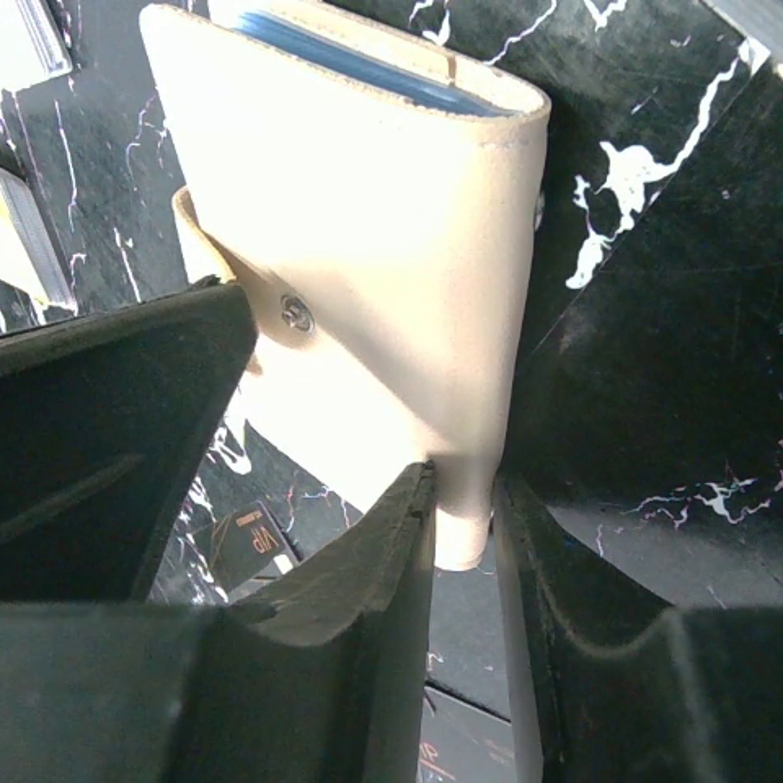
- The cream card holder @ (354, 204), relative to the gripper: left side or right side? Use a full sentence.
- To grasp the cream card holder @ (354, 204), the jaws have to slide left.
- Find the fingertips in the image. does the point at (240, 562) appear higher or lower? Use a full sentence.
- The point at (240, 562) is lower in the image.
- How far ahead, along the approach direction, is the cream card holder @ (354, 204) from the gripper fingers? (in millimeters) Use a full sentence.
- Ignoring sideways offset, the cream card holder @ (354, 204) is ahead of the fingertips along the gripper's axis by 12 mm.
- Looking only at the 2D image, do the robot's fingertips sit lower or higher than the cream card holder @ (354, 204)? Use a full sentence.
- In the 2D image, the robot's fingertips appear lower than the cream card holder @ (354, 204).
